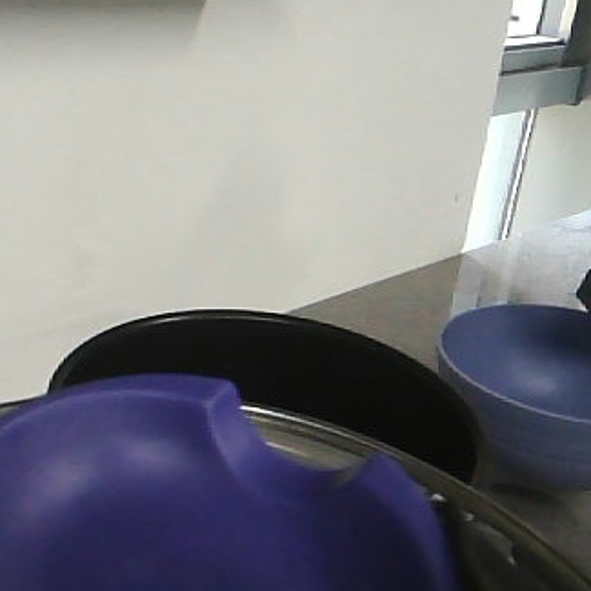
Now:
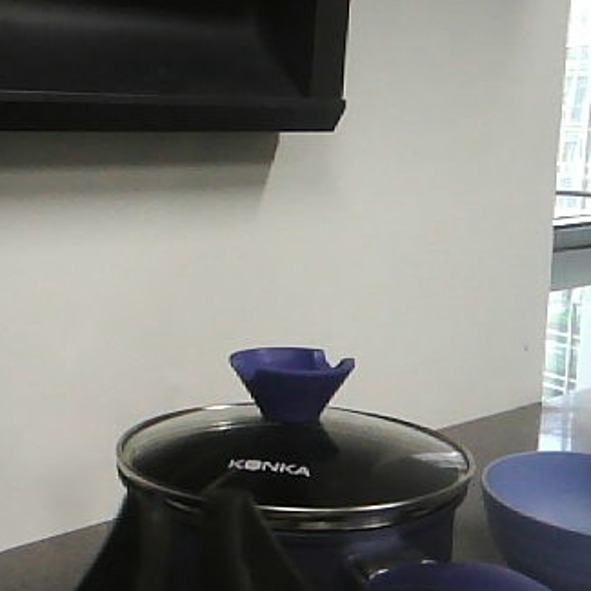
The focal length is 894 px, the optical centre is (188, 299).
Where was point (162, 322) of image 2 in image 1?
[75, 177]
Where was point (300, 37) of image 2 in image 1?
out of view
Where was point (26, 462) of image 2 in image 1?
out of view
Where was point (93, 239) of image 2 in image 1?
out of view
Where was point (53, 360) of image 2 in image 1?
out of view
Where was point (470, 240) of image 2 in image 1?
[419, 79]
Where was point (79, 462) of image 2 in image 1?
out of view
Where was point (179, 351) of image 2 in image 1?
[94, 212]
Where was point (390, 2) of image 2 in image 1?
out of view
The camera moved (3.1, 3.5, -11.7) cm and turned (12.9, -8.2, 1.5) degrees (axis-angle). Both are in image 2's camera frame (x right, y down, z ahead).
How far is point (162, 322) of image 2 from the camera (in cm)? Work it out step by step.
Same point in image 1: (75, 177)
Lens distortion: small
Corrected for the turn = (75, 177) rotated by (-12.9, 8.2, -1.5) degrees = (204, 381)
Shift in y = 381 - 322 = 59 px
Pixels from centre = 381 - 299 = 82 px
Depth = (focal length · move down - pixels from centre · move ahead) / shift = (894 · 3.5 - 82 · (-11.7)) / 59 = (3129 - (-959.4)) / 59 = 4088.4 / 59 = 69.3 cm
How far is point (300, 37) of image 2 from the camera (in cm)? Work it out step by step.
Same point in image 1: out of view, so can't triangulate
Depth ≈ 64.3 cm
